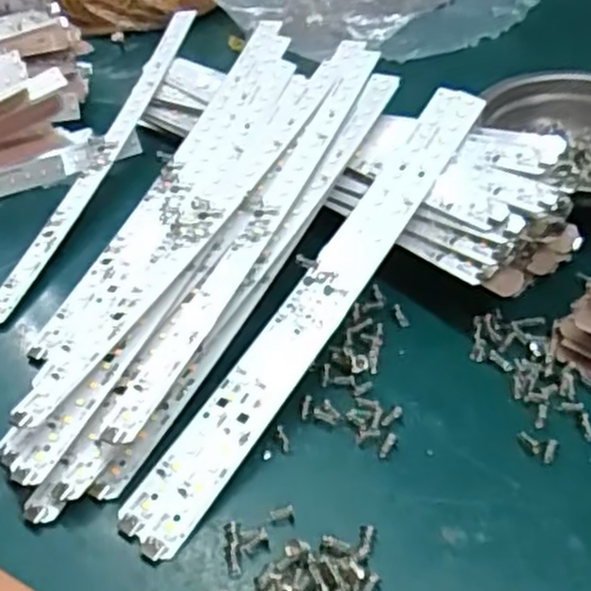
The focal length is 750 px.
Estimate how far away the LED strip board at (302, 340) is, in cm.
35.8
